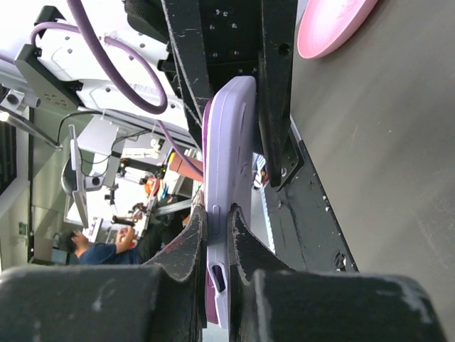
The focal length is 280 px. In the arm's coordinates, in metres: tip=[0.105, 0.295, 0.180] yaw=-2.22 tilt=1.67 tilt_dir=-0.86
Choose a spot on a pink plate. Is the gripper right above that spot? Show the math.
Pink plate: at (329, 23)
Going straight down, the gripper lands at: (437, 283)
Gap right in the image ~ 0.103 m (measured parallel to the ground, though from here the point appears left of the landing spot)
Gap up in the image ~ 0.395 m
Image right, in the arm's axes = (cos(yaw), sin(yaw)) = (cos(-2.22), sin(-2.22)) = (-0.605, -0.797)
Image up, in the arm's axes = (-sin(yaw), cos(yaw)) = (0.797, -0.605)
Move = gap right * image right + gap up * image up = 0.103 * (-0.605, -0.797) + 0.395 * (0.797, -0.605) = (0.253, -0.321) m
Target = tip + move = (0.105, 0.295) + (0.253, -0.321) = (0.358, -0.026) m
Length of the move = sqrt(0.253**2 + (-0.321)**2) = 0.409 m
Lined up (within 0.02 m)? 0.409 >= 0.02, so no
